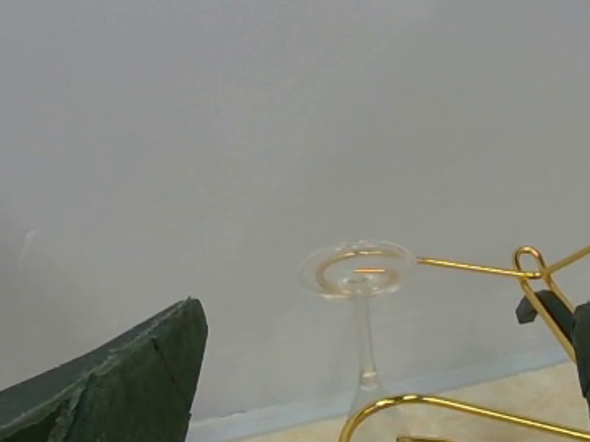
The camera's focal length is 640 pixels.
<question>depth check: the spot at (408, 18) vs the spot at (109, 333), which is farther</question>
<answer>The spot at (109, 333)</answer>
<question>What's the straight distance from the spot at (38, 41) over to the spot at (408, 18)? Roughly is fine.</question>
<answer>12 inches</answer>
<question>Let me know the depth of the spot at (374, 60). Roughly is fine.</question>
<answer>22 inches</answer>
